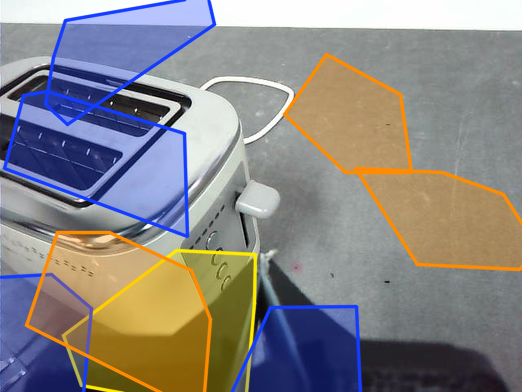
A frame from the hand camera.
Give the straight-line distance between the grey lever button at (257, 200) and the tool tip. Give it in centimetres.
14.4

